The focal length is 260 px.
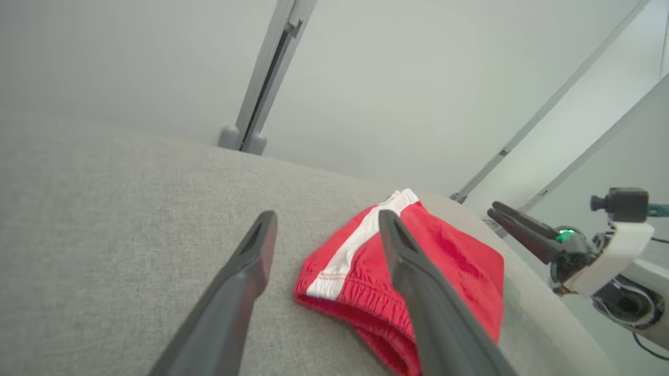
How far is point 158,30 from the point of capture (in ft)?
1.406

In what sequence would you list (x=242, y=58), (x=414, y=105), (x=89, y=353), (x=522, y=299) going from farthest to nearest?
(x=414, y=105) → (x=242, y=58) → (x=522, y=299) → (x=89, y=353)

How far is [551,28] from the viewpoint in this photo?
0.773 meters

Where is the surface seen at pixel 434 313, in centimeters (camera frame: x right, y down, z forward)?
(2.4, 2.8, 6.3)

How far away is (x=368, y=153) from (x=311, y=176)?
1.779 feet

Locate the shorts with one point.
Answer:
[465, 261]

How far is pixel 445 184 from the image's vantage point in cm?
120.8

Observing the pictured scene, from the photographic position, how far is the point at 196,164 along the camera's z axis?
248 mm

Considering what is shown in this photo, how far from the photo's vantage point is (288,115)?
0.658m

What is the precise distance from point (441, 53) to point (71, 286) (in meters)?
0.844

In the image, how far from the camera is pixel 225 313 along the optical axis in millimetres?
63

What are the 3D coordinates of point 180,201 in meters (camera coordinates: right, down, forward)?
(-0.122, 0.001, 0.200)

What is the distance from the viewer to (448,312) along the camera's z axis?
6.2cm

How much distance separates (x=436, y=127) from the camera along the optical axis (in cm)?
90.4

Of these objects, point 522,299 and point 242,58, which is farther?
point 242,58

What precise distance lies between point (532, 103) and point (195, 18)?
46.68 inches

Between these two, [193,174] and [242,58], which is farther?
[242,58]

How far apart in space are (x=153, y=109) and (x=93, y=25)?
163mm
